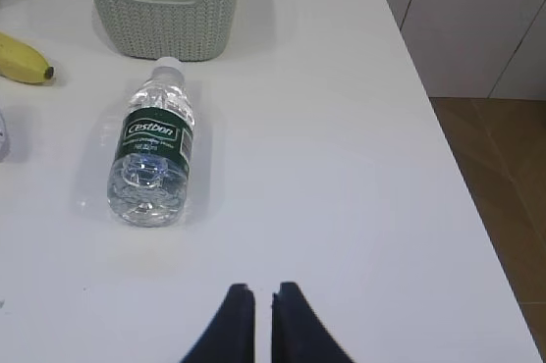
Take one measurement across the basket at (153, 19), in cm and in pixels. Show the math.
Physical size ≈ 13.4 cm
Edge pixels: (101, 20), (232, 20)
Size in pixels = 232 − 101 = 131 px
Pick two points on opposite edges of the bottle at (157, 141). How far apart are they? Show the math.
Physical size ≈ 5.7 cm
Edge pixels: (120, 137), (191, 146)
Size in pixels = √((191 − 120)² + (146 − 137)²) = 72 px
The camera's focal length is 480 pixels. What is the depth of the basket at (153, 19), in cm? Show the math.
Depth = focal length × physical size / size in pixels = 480 × 13.4 / 131 = 49.1 cm
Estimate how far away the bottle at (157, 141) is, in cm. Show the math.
Depth = focal length × physical size / size in pixels = 480 × 5.7 / 72 = 38.0 cm
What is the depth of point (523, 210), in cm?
139.7
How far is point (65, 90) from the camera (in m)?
0.490
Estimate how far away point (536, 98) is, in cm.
169.3
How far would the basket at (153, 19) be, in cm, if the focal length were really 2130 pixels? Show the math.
Depth = focal length × physical size / size in pixels = 2130 × 13.4 / 131 = 217.9 cm
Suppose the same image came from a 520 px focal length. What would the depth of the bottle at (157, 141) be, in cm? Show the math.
Depth = focal length × physical size / size in pixels = 520 × 5.7 / 72 = 41.2 cm
